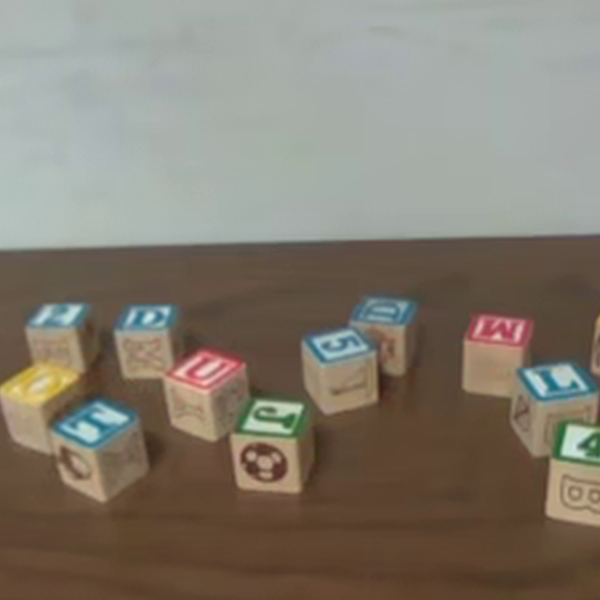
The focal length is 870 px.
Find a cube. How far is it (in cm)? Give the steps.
Position in the image: (596, 446)
Opposite edges: (581, 524), (595, 426)
Size in pixels = √((595 − 581)² + (524 − 426)²) = 99 px
Actual size ≈ 4.0 cm
Distance from the camera = focal length × actual size / size in pixels = 870 × 4.0 / 99 = 35.2 cm
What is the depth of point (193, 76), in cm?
57.5
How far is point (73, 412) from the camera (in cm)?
39.2
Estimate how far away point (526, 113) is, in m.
0.572
